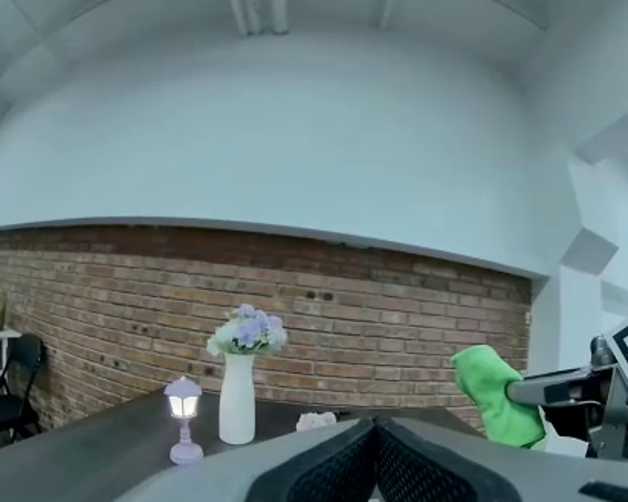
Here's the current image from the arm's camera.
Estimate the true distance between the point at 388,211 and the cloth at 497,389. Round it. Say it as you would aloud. Seventy-seven centimetres.
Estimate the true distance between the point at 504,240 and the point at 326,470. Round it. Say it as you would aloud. One hundred fifteen centimetres.
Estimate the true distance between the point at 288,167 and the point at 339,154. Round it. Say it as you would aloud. Twenty-two centimetres.
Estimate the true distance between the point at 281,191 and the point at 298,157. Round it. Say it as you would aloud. Seventeen centimetres.
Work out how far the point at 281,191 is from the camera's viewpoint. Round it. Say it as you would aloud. Ninety-two centimetres.
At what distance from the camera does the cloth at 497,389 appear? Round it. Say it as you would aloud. Nineteen centimetres.
